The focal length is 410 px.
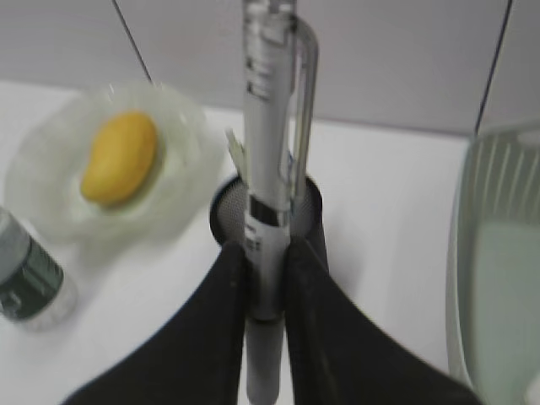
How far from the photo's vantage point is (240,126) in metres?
0.509

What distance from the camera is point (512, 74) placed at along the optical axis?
1.190ft

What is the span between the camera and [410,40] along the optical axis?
37.5 cm

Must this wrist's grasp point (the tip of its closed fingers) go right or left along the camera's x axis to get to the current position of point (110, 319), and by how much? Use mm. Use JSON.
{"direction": "left", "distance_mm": 137}

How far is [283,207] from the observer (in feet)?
0.311

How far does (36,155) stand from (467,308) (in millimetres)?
461

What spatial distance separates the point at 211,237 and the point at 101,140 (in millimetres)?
171

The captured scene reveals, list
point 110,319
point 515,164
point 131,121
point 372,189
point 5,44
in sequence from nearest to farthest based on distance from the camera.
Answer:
1. point 515,164
2. point 110,319
3. point 372,189
4. point 131,121
5. point 5,44

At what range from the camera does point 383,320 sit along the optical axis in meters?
0.320

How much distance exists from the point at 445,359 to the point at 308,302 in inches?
10.19

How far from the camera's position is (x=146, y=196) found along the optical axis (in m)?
0.462

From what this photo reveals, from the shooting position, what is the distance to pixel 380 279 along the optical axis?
341 mm

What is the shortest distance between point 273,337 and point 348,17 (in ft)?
1.106

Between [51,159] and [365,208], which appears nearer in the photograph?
[365,208]

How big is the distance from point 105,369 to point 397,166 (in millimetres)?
317

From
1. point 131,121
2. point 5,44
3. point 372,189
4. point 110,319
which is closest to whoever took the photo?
point 110,319

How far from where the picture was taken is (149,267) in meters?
0.383

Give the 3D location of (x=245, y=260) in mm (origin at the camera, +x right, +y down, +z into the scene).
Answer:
(-7, 19, 106)

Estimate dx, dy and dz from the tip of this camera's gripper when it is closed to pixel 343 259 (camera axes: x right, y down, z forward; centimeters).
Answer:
(6.3, 3.7, 23.7)

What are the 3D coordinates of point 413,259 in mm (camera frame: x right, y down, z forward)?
(118, 61, 348)

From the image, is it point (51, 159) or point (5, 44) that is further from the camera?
point (5, 44)

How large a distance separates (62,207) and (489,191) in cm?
42.5

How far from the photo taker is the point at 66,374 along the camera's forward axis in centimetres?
33.1

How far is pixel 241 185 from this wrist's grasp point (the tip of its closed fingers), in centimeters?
21.2

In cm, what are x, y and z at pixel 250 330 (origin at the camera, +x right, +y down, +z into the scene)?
(-0.6, 4.0, 11.5)

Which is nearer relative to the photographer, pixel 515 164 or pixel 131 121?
pixel 515 164

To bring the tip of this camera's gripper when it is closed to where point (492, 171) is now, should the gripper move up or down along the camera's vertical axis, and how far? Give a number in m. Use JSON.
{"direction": "up", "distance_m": 0.038}
